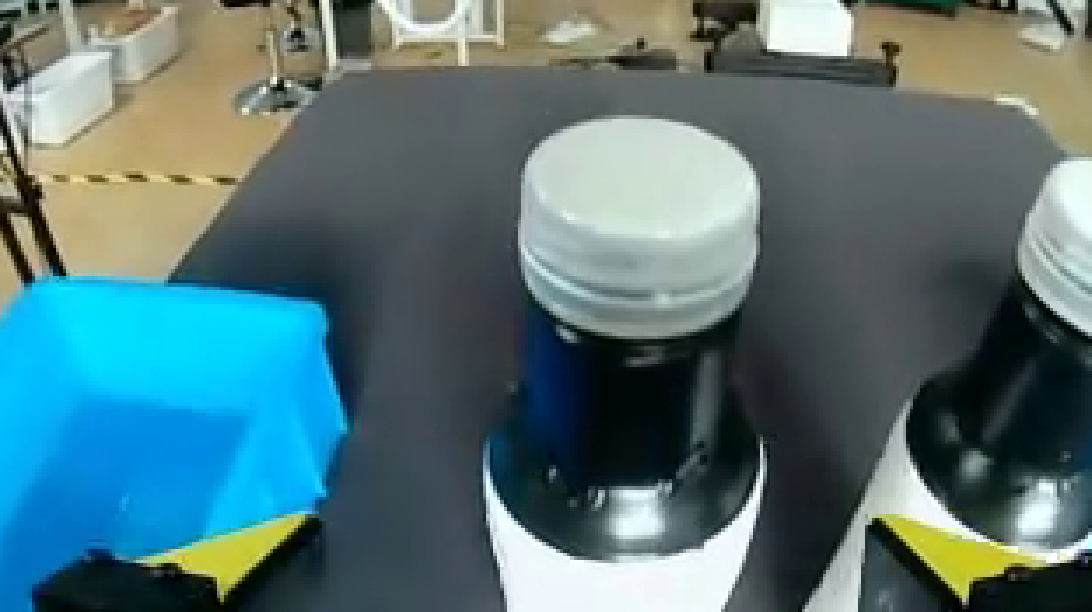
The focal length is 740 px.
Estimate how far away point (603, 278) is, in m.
0.110
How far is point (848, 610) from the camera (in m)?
0.191
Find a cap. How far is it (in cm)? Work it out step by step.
Pixel: (642, 211)
Endpoints: (519, 229), (757, 229)
Span in the image = 757 - 519 = 238 px
Real span ≈ 3.7 cm
Distance from the camera = focal length · real span / span in the image = 740 · 3.7 / 238 = 11.5 cm
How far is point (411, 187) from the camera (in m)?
0.479
